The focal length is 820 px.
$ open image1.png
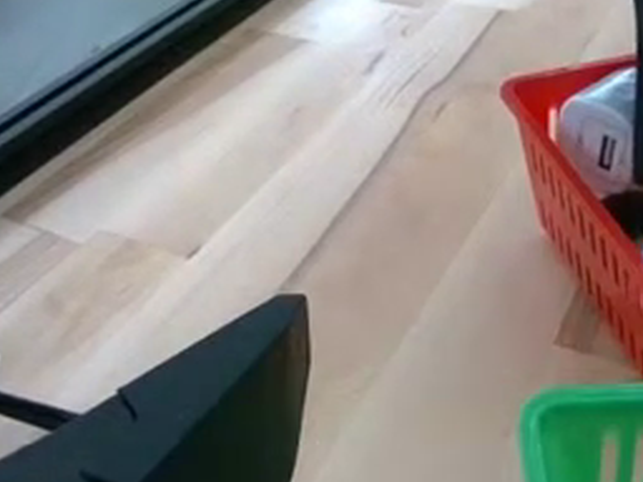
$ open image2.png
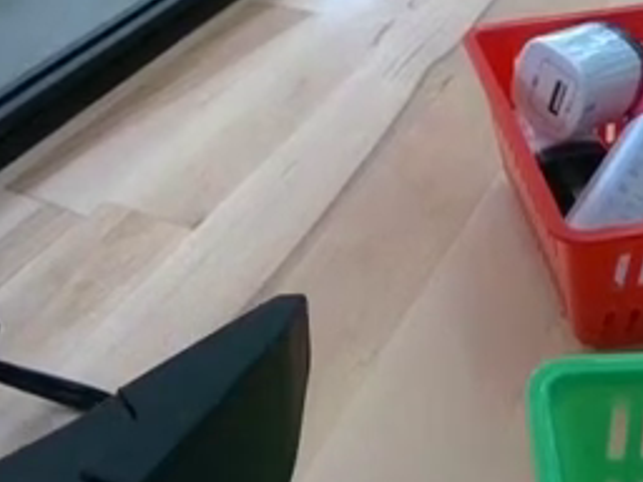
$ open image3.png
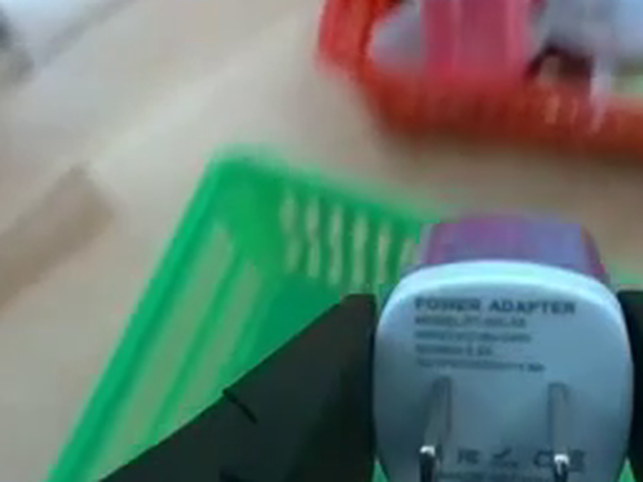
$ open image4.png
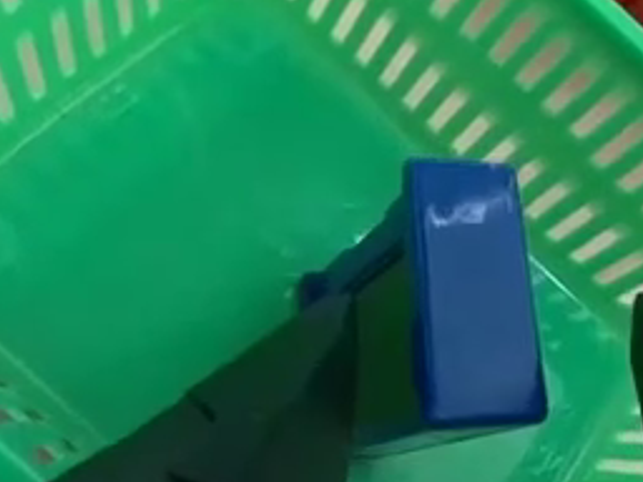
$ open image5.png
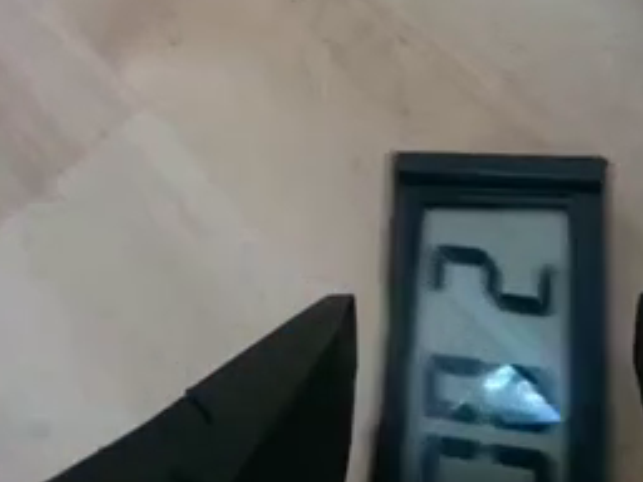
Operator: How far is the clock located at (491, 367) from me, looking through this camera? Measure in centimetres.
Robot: Approximately 11.4 cm
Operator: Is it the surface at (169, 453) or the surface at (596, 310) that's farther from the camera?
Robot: The surface at (596, 310)
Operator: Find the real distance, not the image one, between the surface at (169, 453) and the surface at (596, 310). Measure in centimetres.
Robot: Approximately 6.9 cm
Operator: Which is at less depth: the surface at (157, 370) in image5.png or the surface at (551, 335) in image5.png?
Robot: The surface at (551, 335) in image5.png
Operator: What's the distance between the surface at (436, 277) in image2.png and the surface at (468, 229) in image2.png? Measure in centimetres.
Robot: Approximately 2.5 cm
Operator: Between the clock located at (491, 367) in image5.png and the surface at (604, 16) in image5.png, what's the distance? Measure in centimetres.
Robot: Approximately 7.2 cm
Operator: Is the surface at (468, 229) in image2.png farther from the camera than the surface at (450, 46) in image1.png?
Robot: Nope
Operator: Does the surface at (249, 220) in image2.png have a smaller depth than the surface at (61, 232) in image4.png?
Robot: Nope
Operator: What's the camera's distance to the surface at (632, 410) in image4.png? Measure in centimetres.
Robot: Approximately 16.4 cm
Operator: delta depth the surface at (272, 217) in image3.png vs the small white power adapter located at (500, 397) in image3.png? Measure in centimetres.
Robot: Approximately 14.3 cm
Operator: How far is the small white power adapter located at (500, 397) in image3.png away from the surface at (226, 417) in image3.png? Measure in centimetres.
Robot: Approximately 3.2 cm
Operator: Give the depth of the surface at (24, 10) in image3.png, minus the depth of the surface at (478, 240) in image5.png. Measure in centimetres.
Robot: 18.2 cm
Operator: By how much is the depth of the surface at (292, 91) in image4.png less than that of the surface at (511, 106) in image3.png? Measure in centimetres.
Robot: 6.3 cm
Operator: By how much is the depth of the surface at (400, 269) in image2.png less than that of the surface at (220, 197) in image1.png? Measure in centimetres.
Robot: 5.6 cm
